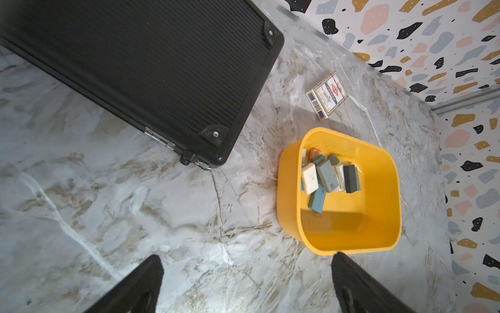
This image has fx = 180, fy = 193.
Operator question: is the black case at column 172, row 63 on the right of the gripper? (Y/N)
N
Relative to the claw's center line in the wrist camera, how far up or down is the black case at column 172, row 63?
9.1 centimeters up
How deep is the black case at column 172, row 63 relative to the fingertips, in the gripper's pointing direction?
13.8 centimeters
